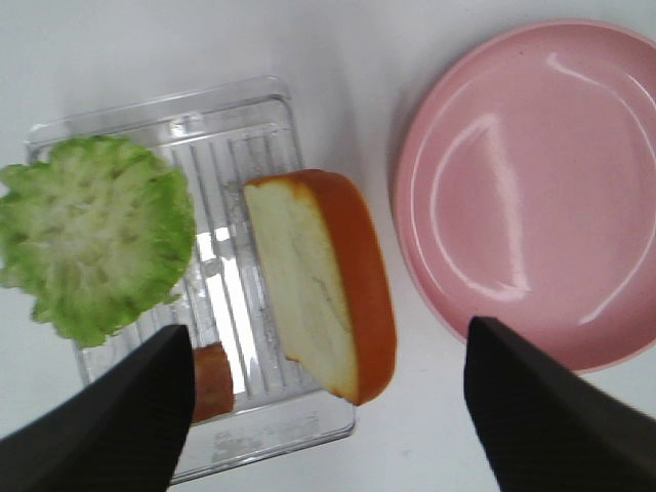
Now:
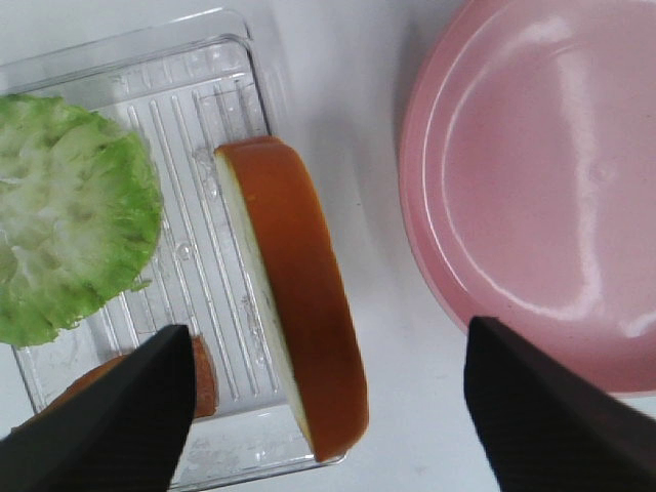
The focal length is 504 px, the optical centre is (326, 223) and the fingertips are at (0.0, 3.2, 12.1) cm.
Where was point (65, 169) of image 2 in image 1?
[121, 198]
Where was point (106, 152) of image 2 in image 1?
[154, 184]
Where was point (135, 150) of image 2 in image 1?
[177, 183]
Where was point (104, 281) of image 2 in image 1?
[141, 295]
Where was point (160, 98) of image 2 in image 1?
[198, 142]
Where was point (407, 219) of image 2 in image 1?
[401, 237]
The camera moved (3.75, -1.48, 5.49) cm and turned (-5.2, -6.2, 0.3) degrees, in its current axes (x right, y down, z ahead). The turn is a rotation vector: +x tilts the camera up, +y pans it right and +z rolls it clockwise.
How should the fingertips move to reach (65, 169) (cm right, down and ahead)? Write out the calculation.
In image 1: (121, 198)
Lens distortion: small
Corrected for the turn = (121, 198) rotated by (5.2, 6.2, -0.3) degrees = (180, 154)
Disparity in x = 180 − 65 = 115 px
Pixels from centre = 180 − 326 = -146 px
Depth = (focal length × move right − pixels from centre × move ahead) / disparity = (504 × 3.75 − (-146) × 5.49) / 115 = (1890 − (-801.54)) / 115 = 2691.54 / 115 = 23.4 cm
Right of the camera = (x − centre x) × depth / focal length = (65 − 326) × 23.4 / 504 = -12.1 cm
Down from the camera = (y − centre y) × depth / focal length = (169 − 223) × 23.4 / 504 = -2.5 cm
Offset = (right, down, depth) − fingertips = (-12.1, -2.5, 23.4) − (0.0, 3.2, 12.1) = (-12.1, -5.7, 11.3) cm
Between the fingers? no
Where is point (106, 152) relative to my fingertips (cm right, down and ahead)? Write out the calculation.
In image 1: (154, 184)
Lens distortion: small
Corrected for the turn = (154, 184) rotated by (5.2, 6.2, -0.3) degrees = (211, 140)
Disparity in x = 211 − 106 = 105 px
Pixels from centre = 211 − 326 = -115 px
Depth = (focal length × move right − pixels from centre × move ahead) / disparity = (504 × 3.75 − (-115) × 5.49) / 105 = (1890 − (-631.35)) / 105 = 2521.35 / 105 = 24.0 cm
Right of the camera = (x − centre x) × depth / focal length = (106 − 326) × 24.0 / 504 = -10.5 cm
Down from the camera = (y − centre y) × depth / focal length = (152 − 223) × 24.0 / 504 = -3.4 cm
Offset = (right, down, depth) − fingertips = (-10.5, -3.4, 24.0) − (0.0, 3.2, 12.1) = (-10.5, -6.6, 11.9) cm
Between the fingers? no
